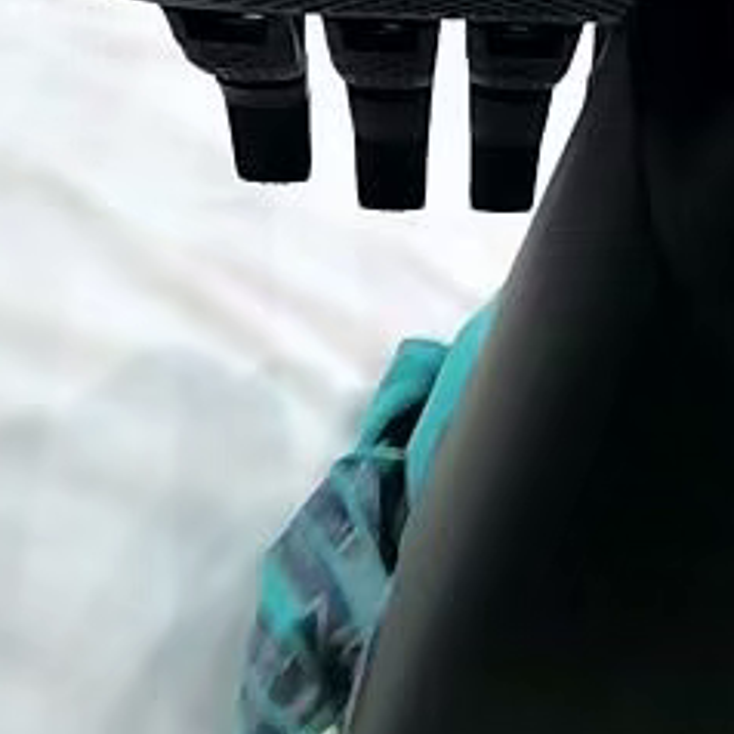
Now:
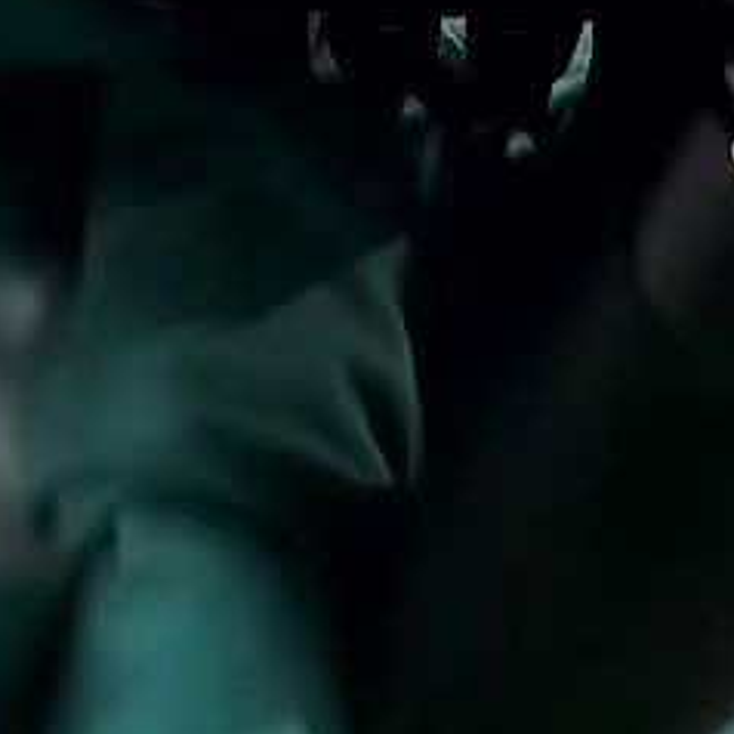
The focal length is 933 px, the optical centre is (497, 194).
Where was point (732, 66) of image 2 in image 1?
on the gripper
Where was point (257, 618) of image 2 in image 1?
out of view
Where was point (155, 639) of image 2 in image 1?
out of view
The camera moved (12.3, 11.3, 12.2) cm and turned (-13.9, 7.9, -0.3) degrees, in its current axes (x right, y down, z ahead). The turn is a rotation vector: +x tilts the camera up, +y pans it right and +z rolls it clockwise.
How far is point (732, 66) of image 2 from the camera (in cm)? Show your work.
In image 1: it moves with the camera, so can't triangulate
Depth by eye ≈ 5.6 cm
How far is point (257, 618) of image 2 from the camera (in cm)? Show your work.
In image 1: out of view, so can't triangulate
Depth by eye ≈ 8.8 cm
